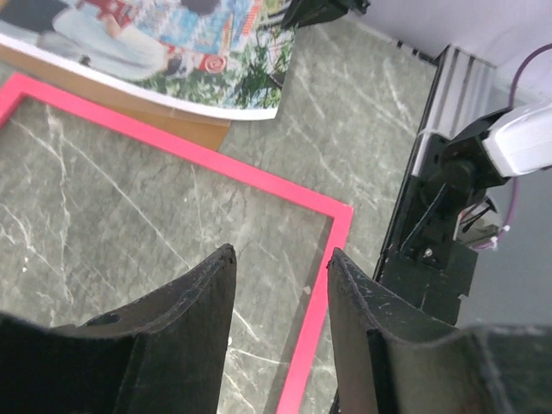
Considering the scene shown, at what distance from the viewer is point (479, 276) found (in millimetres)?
489

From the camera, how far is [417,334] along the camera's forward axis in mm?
67

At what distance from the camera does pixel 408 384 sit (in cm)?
5.0

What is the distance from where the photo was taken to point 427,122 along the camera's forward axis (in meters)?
0.561

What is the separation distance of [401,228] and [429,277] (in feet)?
0.236

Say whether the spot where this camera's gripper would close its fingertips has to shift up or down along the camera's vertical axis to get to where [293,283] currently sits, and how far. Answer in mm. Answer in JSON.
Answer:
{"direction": "down", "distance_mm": 73}

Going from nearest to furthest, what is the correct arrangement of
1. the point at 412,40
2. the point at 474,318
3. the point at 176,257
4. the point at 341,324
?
the point at 341,324, the point at 176,257, the point at 474,318, the point at 412,40

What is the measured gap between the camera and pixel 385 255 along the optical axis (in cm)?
48.0

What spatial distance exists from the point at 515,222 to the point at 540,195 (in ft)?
0.245

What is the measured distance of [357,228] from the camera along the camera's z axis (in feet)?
1.587

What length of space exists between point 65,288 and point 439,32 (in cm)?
66.3

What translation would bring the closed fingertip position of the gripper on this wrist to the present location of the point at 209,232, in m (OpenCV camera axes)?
(-0.081, 0.012, 0.299)

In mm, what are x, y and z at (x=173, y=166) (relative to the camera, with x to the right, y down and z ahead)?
(-125, -49, 467)

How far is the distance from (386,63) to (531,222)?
1.085 feet

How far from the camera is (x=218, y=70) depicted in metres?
0.518

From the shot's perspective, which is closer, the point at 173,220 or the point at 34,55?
the point at 173,220

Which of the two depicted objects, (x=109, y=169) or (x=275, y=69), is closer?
(x=109, y=169)

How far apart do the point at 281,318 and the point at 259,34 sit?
39.9cm

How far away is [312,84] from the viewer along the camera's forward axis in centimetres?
54.5

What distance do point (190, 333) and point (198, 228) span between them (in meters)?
0.366

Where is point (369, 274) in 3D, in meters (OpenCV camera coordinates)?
(0.119, 0.086, 0.466)

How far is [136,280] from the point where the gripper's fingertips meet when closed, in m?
0.315

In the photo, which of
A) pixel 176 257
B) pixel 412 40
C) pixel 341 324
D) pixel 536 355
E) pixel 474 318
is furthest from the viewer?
pixel 412 40

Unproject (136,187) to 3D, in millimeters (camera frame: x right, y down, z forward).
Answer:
(-164, -23, 450)

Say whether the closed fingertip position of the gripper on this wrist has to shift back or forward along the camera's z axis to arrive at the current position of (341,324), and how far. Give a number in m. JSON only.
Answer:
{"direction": "back", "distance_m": 0.039}

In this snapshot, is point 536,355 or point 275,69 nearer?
point 536,355

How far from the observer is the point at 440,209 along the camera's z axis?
480mm
